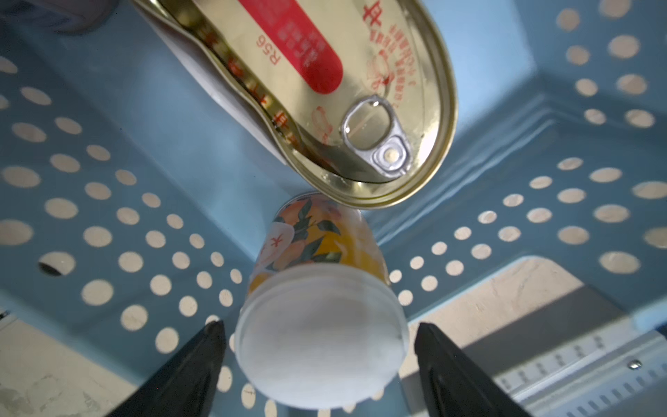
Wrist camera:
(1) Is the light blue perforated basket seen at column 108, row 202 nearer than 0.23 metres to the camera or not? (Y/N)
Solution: Y.
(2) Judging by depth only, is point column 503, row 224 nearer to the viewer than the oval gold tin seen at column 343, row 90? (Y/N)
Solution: N.
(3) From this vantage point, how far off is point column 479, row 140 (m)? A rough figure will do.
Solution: Approx. 0.13 metres.
